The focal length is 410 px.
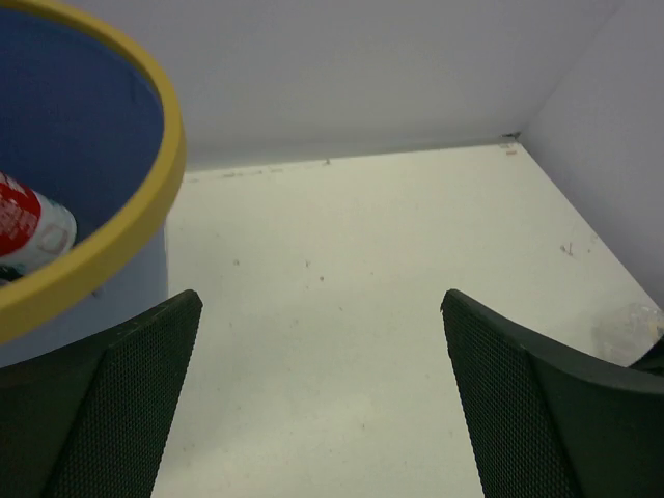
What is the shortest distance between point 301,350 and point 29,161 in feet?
1.007

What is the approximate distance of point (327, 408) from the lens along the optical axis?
1.392 feet

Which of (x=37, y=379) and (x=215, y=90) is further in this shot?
(x=215, y=90)

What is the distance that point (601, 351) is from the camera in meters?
0.568

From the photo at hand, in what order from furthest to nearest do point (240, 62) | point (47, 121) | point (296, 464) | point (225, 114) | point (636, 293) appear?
1. point (636, 293)
2. point (225, 114)
3. point (240, 62)
4. point (296, 464)
5. point (47, 121)

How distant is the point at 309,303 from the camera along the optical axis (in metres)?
0.490

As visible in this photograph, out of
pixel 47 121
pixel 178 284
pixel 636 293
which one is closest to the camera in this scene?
pixel 47 121

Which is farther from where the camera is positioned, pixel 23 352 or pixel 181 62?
pixel 181 62

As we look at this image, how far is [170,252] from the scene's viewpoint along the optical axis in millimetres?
479

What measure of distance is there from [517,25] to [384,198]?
0.339 m

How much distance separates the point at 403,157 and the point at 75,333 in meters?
0.588

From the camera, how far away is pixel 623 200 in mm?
719

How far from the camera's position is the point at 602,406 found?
0.215 ft

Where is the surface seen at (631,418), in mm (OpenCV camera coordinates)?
(44, 25, 60)

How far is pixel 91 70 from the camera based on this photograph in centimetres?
27.3

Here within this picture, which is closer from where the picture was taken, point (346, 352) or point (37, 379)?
point (37, 379)

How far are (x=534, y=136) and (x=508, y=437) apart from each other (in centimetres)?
89.5

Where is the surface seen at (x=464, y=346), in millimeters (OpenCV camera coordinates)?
(39, 29, 125)

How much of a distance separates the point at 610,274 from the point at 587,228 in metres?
0.098

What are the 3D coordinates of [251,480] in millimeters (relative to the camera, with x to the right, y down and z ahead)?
(-80, 210, 369)

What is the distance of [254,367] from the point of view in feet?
1.406

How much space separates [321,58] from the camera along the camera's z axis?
53.6 cm
